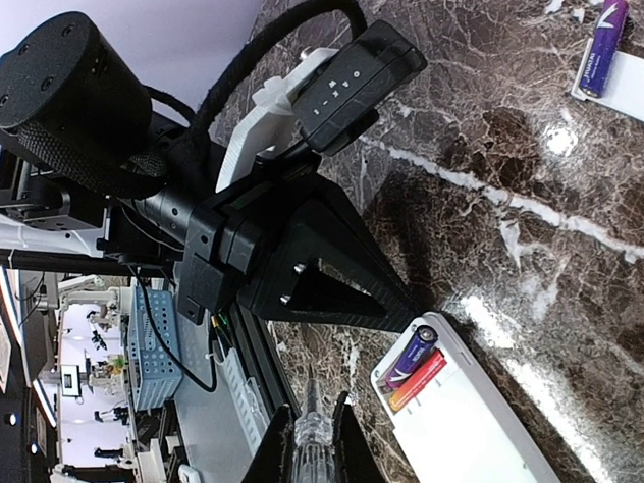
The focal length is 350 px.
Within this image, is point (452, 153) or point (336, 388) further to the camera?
point (336, 388)

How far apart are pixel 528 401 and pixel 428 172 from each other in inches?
4.65

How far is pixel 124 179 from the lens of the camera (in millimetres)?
135

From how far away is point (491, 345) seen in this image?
133mm

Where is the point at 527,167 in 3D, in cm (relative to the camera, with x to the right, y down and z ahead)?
(8.4, -3.0, 12.5)

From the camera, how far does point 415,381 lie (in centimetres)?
14.7

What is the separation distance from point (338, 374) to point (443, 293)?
9.9 cm

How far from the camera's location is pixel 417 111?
177 mm

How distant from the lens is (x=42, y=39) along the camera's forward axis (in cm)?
9.2

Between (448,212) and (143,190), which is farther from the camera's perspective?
(448,212)

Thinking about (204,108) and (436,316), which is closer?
(204,108)

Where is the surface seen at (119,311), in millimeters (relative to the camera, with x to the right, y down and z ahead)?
(-755, 262, 1138)

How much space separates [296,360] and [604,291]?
8.67 inches

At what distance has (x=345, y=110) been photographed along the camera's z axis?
11.6 cm

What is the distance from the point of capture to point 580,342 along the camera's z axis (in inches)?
3.96

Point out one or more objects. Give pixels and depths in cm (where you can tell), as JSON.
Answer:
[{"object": "orange-red battery", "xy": [418, 380], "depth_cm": 14.6}, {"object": "white cover plate", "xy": [632, 94]}, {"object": "purple battery", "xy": [412, 356], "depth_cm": 14.9}]

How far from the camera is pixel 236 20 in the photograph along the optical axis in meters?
0.429

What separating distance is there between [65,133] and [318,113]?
0.316ft
